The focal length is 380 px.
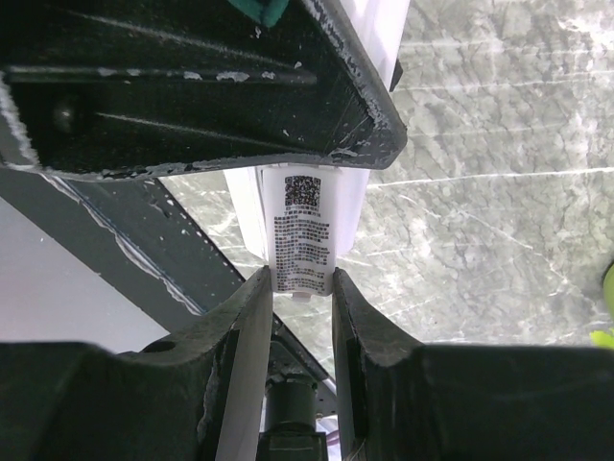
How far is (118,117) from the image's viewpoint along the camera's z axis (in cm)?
7.7

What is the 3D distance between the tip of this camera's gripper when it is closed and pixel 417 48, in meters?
0.181

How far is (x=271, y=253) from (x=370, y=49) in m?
0.077

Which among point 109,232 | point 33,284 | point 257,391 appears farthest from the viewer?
point 33,284

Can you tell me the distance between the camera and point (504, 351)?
0.033 metres

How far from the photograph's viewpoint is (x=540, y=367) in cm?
3.2

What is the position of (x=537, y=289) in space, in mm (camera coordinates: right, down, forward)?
(238, 65, 399)

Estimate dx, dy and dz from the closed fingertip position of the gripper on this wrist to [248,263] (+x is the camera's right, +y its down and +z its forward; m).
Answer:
(-0.057, 0.015, 0.213)

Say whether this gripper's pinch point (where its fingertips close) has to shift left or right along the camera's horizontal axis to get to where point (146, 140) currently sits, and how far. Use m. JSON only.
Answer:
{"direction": "left", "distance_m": 0.030}

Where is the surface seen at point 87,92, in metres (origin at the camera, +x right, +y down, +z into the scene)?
(-0.042, -0.025, 0.070)

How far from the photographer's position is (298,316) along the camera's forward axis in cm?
41.6

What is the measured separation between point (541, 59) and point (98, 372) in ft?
0.998

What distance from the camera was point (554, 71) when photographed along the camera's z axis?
0.256 m

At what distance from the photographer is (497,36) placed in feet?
0.792

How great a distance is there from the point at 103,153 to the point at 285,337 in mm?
391

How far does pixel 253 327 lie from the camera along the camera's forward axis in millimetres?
100

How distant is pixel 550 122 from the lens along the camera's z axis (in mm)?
279

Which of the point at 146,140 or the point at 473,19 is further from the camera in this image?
the point at 473,19

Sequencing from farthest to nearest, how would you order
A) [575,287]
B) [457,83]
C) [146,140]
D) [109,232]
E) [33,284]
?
[575,287]
[33,284]
[109,232]
[457,83]
[146,140]

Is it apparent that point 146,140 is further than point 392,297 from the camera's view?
No

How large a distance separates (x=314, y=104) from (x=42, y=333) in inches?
18.56

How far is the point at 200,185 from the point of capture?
1.005 ft

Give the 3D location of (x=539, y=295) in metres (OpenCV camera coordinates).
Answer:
(0.244, 0.072, 0.405)

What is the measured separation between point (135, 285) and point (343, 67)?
36.0 centimetres

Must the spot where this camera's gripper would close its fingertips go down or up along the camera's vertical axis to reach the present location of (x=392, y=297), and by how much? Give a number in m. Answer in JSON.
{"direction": "down", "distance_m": 0.054}

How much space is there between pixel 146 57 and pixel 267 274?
85mm

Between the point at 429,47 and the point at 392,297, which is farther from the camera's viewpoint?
the point at 392,297
